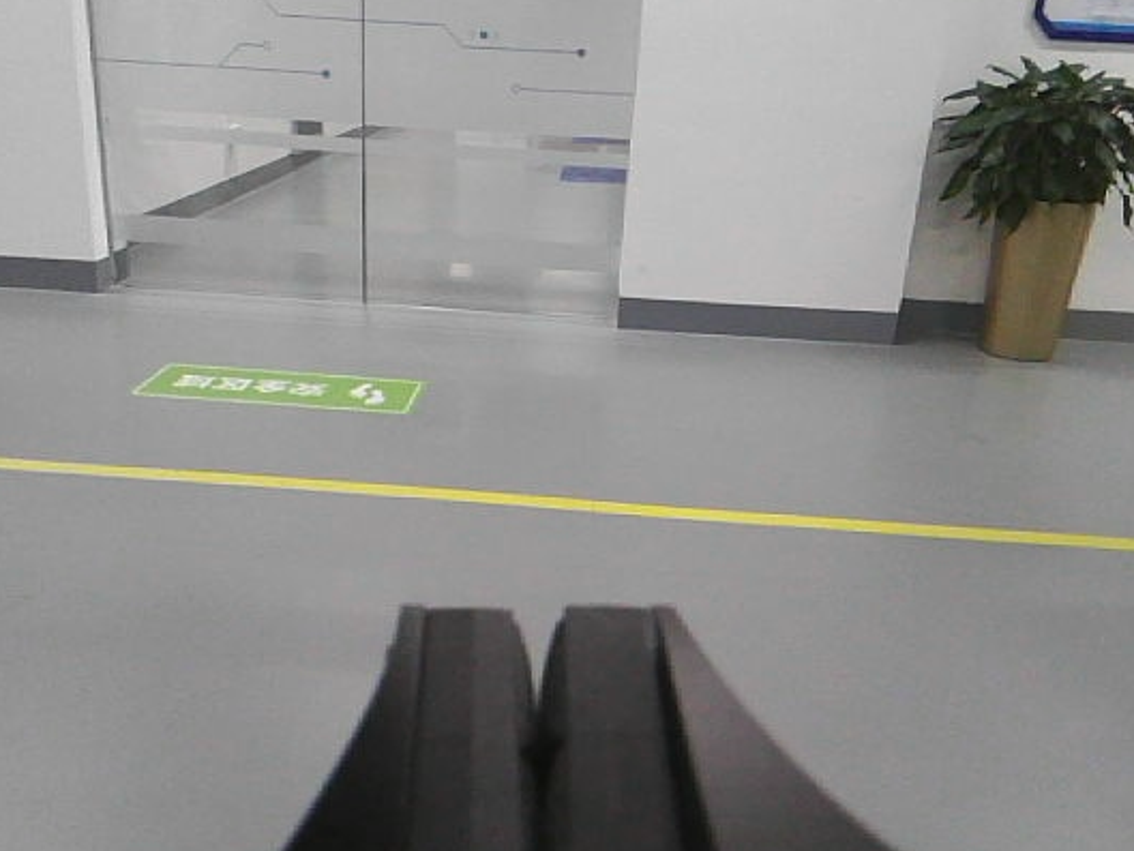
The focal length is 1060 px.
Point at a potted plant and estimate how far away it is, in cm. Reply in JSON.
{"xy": [1055, 140], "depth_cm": 324.3}
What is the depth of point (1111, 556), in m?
2.201
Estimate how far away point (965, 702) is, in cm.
170.6
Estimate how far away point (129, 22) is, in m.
3.516
